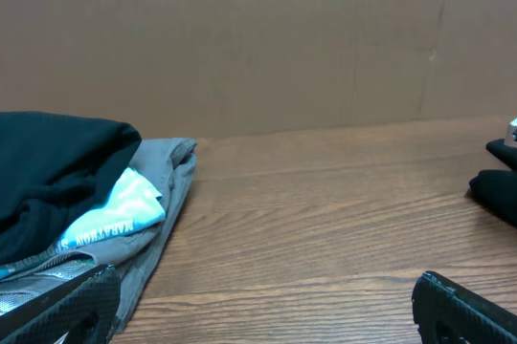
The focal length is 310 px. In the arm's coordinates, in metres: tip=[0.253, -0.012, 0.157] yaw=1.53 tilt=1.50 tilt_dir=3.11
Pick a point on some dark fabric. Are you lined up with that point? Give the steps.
Dark fabric: at (45, 161)
Where the gripper would land, going straight down: below the picture
Error right in the picture ≈ -0.208 m
Error up in the picture ≈ 0.184 m
Picture right, in the arm's axes = (cos(yaw), sin(yaw)) = (cos(1.53), sin(1.53)) = (0.041, 0.999)
Picture up, in the arm's axes = (-sin(yaw), cos(yaw)) = (-0.999, 0.041)
Move = error right × picture right + error up × picture up = -0.208 × (0.041, 0.999) + 0.184 × (-0.999, 0.041) = (-0.192, -0.200) m
Target = tip + move = (0.253, -0.012) + (-0.192, -0.200) = (0.061, -0.212) m
Distance to move = √((-0.192)² + (-0.200)²) = 0.277 m
Lined up (within 0.02 m)? 0.277 ≥ 0.02, so no
